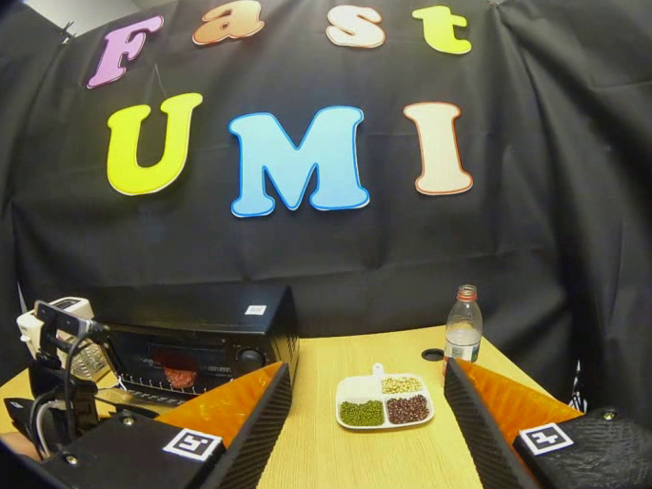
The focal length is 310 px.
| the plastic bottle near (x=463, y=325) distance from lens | 15.5 in |
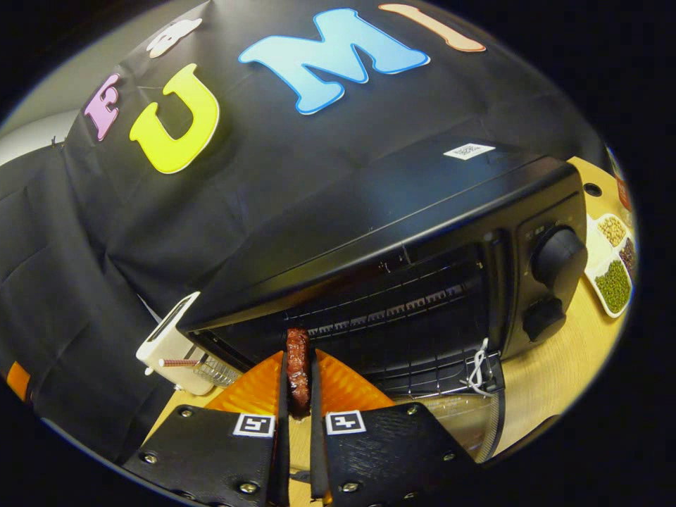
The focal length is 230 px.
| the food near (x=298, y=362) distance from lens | 4.4 in |
